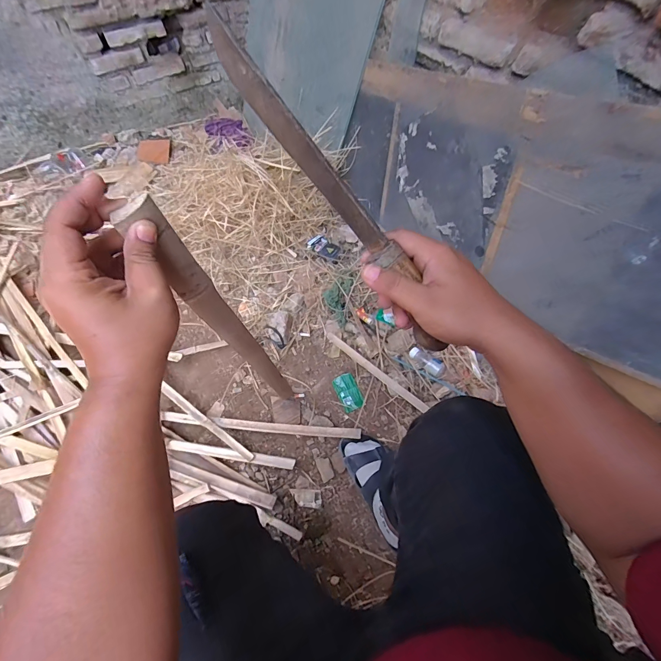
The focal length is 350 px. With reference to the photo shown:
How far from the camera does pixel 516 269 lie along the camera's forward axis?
741 mm

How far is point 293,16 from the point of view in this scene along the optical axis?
1.20m

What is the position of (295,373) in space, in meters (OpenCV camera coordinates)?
(-0.096, 0.119, 0.955)

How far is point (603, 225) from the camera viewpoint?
58.1 centimetres

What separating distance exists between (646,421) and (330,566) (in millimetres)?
665

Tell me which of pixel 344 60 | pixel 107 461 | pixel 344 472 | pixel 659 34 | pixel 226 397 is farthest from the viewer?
pixel 344 60

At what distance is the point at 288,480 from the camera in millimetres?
809

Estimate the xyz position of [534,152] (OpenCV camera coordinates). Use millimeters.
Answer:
(365, -318, 617)

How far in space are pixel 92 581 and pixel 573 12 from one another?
106.8 centimetres

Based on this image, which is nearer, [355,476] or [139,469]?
[139,469]

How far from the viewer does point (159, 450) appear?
0.859ft

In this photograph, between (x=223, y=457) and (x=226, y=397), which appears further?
(x=226, y=397)

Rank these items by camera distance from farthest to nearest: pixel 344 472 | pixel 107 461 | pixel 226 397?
pixel 226 397 → pixel 344 472 → pixel 107 461

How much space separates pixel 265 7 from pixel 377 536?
1770mm

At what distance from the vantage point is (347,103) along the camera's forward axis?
1.13m

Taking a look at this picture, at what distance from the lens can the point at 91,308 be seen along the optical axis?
22.7cm

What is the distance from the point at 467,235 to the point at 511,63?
0.36 meters

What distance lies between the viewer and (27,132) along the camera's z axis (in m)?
1.43

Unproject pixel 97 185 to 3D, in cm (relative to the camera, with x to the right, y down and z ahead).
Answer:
(-15.8, -9.9, 23.5)

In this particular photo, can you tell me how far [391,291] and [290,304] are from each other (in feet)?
2.59

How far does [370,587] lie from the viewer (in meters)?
0.71

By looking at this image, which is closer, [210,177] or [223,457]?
[223,457]

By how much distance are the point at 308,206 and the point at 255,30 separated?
846 mm
